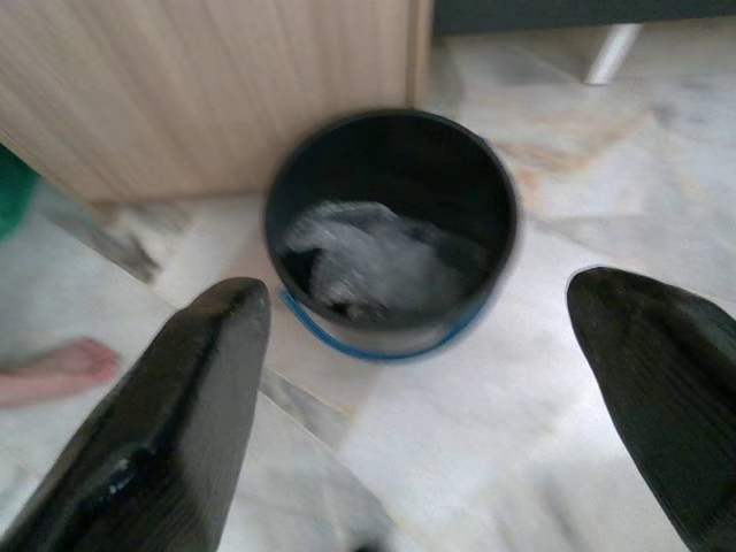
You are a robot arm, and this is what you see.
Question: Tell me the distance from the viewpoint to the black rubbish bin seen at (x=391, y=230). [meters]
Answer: The camera is 0.724 m from the black rubbish bin seen at (x=391, y=230).

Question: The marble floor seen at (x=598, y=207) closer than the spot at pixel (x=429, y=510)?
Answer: Nope

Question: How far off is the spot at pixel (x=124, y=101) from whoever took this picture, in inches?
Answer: 22.1 in or so.

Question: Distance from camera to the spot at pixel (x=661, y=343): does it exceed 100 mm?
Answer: Nope

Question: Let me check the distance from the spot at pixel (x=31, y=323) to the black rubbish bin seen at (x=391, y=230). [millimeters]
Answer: Roughly 656 mm in a straight line.

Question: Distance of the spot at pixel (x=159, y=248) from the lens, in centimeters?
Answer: Close to 81.7 cm.

